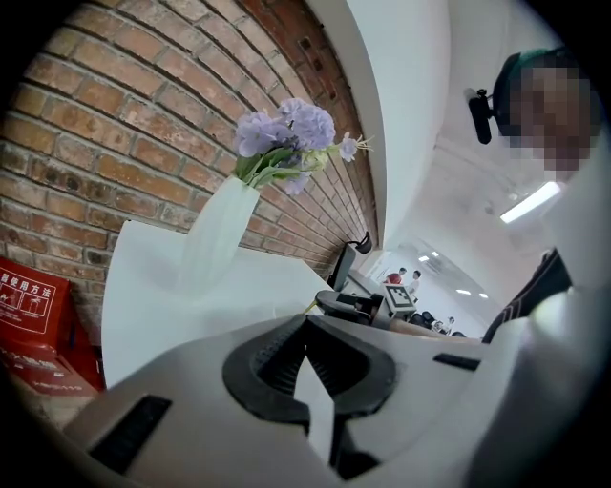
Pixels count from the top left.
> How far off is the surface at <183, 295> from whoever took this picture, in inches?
7.7
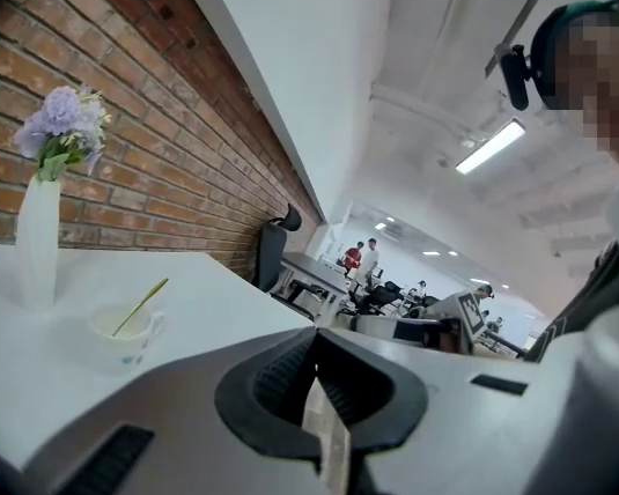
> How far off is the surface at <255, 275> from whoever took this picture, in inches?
43.9
